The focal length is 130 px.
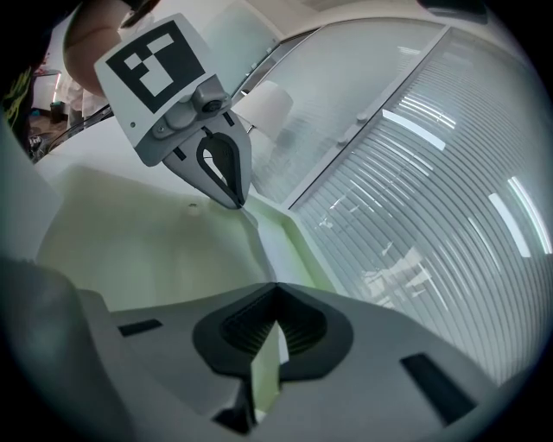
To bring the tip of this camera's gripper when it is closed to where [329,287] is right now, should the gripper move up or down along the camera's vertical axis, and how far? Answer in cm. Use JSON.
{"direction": "down", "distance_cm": 6.9}

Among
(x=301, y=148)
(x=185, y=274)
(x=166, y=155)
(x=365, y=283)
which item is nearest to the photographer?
(x=166, y=155)

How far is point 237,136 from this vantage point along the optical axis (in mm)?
129

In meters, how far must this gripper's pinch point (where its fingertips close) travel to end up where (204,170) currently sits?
0.12

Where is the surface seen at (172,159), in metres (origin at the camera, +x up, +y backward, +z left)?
(0.050, -0.086, 0.087)

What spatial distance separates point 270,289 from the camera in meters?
0.09

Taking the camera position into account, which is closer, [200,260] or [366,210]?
[200,260]

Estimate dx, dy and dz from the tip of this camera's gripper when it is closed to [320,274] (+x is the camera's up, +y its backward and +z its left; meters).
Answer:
(-0.050, -0.123, -0.090)

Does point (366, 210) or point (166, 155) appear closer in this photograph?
point (166, 155)

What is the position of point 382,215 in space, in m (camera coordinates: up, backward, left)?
(0.009, -0.234, -0.227)

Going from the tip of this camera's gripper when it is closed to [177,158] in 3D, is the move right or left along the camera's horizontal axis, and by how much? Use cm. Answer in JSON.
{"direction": "left", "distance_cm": 7.6}

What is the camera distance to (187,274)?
0.13 m

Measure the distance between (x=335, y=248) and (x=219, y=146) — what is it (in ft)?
0.99

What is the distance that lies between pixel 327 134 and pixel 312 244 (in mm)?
330

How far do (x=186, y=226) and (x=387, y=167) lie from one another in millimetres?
403

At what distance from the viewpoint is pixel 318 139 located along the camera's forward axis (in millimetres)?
360

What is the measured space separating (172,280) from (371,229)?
353mm

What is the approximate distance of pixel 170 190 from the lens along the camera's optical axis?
0.574 feet

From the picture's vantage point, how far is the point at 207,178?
0.12 meters

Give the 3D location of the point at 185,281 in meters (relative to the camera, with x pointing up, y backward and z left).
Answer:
(-0.071, -0.124, 0.104)

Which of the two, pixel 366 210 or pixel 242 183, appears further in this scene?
pixel 366 210

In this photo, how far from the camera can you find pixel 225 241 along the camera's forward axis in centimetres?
18.1

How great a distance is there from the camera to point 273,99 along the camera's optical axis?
30.0 centimetres

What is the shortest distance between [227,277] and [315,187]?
300mm

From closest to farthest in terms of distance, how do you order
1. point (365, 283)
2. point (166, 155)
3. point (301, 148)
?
1. point (166, 155)
2. point (365, 283)
3. point (301, 148)

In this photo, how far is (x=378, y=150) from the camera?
9.65 inches

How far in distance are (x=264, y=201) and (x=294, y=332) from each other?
0.23 m
